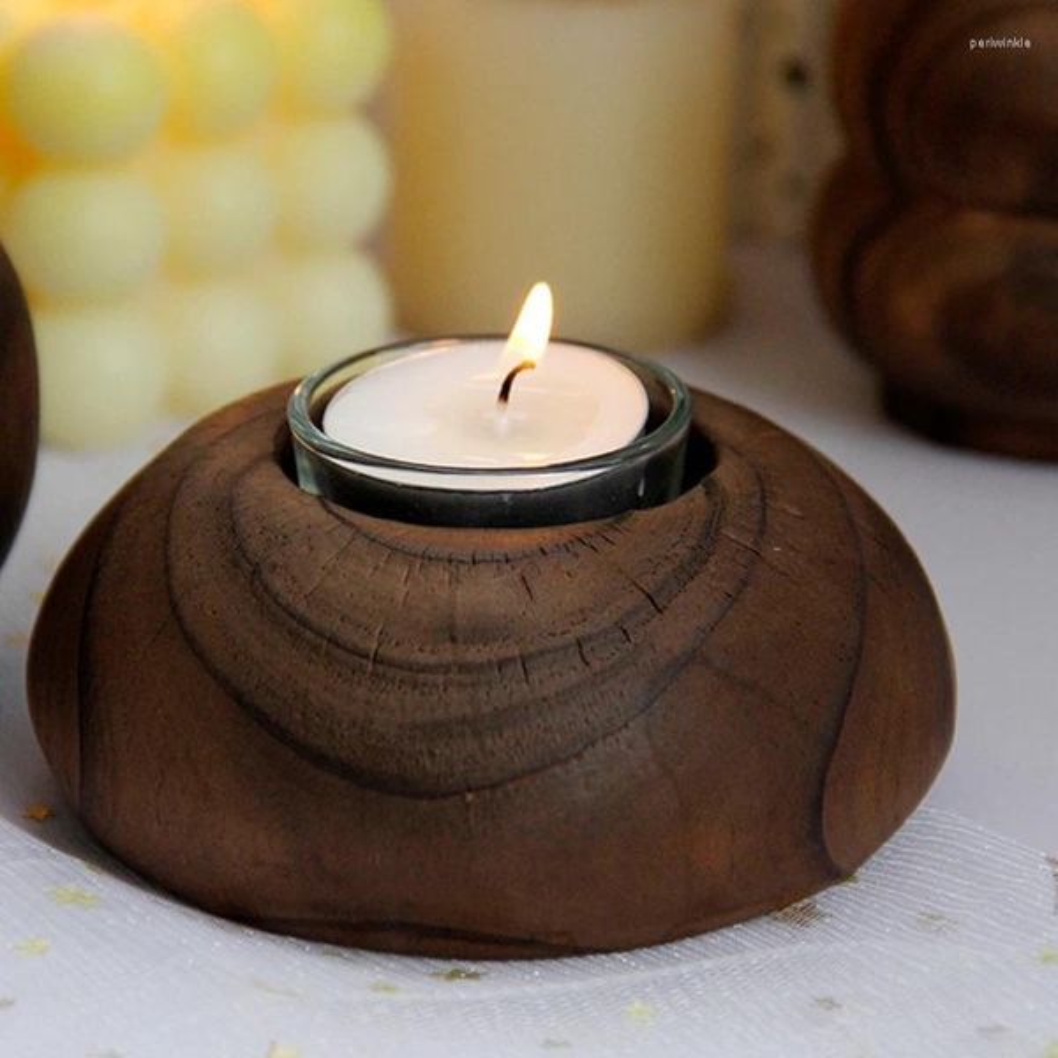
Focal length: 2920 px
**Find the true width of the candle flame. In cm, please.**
Width-wise, the candle flame comes in at 0.4 centimeters.

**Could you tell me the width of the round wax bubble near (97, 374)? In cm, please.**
Width-wise, the round wax bubble near (97, 374) comes in at 2.0 centimeters.

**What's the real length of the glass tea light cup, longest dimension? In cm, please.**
The length of the glass tea light cup is about 4.6 centimeters.

